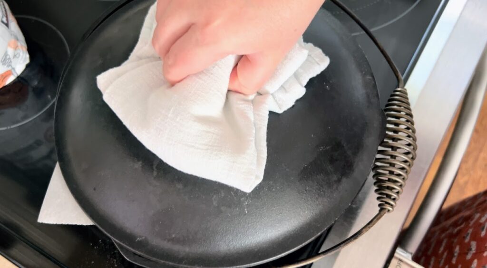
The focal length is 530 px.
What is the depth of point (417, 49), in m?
0.578
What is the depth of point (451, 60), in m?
0.553
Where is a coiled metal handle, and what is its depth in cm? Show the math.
Location: (394, 150)
Opposite edges: (386, 210), (404, 88)
Apparent span = √((404 − 386)² + (210 − 88)²) = 123 px
Physical span ≈ 10.7 cm
Depth = focal length × physical span / apparent span = 530 × 10.7 / 123 = 46.1 cm
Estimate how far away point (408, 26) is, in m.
0.595
